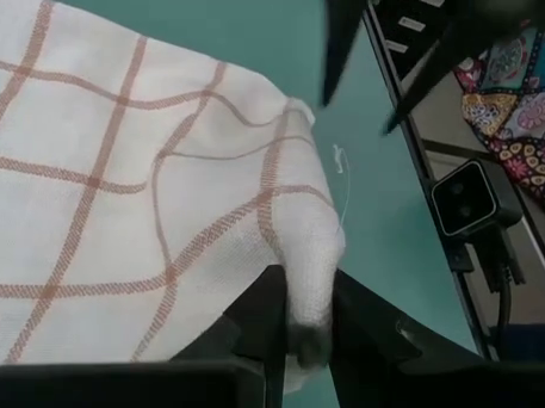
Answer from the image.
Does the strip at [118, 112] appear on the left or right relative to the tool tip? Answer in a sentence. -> In the photo, the strip at [118, 112] is found to the left of the gripper.
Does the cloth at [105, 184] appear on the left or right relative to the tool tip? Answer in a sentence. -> In the photo, the cloth at [105, 184] is found to the left of the gripper.
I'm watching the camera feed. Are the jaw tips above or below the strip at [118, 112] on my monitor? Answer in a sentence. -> The jaw tips appear below the strip at [118, 112] in the image.
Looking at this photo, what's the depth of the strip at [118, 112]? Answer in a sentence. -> The photo places the strip at [118, 112] at a depth of 9.0 inches.
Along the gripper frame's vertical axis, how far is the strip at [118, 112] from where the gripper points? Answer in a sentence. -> In the wrist view, the vertical jog that puts the tool tip in line with the strip at [118, 112] is 1.4 inches up.
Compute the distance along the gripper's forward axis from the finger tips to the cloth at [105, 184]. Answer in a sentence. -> The forward distance from the fingertips along the tool axis to the cloth at [105, 184] is 3.9 inches.
